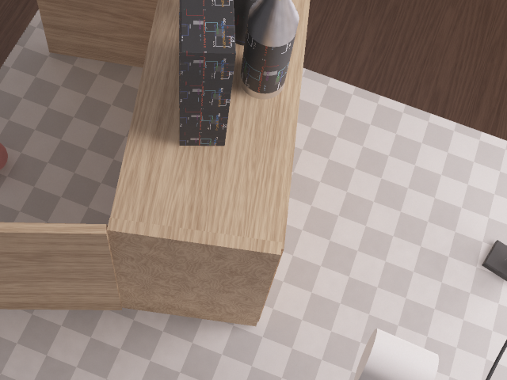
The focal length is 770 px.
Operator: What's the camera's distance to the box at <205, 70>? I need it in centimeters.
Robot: 87.6 cm
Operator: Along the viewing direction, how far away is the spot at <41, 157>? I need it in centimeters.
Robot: 136.6 cm
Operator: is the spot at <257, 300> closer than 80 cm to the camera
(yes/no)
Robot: No
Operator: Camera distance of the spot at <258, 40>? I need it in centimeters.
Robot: 96.6 cm
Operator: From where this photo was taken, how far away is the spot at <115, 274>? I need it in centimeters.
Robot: 111.2 cm
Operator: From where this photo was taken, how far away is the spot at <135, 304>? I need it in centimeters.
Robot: 123.4 cm
